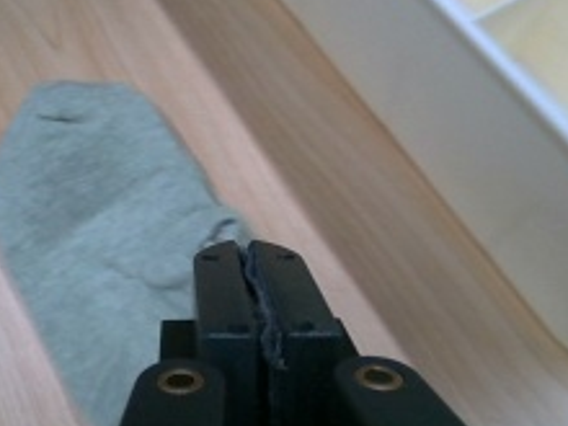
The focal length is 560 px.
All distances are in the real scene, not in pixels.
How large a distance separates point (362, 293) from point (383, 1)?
9.3 cm

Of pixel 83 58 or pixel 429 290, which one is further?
pixel 83 58

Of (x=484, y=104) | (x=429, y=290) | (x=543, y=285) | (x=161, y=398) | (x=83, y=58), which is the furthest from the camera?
(x=83, y=58)

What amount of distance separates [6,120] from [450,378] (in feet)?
0.650

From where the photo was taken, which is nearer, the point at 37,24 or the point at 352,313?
the point at 352,313

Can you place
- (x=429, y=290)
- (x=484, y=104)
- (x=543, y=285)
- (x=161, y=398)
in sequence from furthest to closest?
(x=429, y=290) → (x=543, y=285) → (x=484, y=104) → (x=161, y=398)

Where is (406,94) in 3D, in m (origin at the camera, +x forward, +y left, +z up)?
(0.189, -0.038, 0.037)

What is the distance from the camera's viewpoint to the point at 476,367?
19.1 cm

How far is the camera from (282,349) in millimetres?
73

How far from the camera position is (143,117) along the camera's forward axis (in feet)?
0.697

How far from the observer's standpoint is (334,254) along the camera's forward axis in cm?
20.5

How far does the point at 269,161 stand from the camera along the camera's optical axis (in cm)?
21.9

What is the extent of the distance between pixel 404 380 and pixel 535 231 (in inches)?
4.43

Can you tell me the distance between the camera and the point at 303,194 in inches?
8.40

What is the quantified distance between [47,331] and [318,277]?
100 mm

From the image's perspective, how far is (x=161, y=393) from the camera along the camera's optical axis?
61 mm

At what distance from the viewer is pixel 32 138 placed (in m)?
0.214

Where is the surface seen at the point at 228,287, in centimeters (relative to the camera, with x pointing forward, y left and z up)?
(8.5, 0.9, -1.1)

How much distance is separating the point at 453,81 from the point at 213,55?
4.35 inches

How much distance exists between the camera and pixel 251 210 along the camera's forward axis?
21.1cm

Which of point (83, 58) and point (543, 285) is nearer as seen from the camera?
point (543, 285)

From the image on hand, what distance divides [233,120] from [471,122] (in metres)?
0.094

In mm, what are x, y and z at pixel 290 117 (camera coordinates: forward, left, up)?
(226, -2, 37)
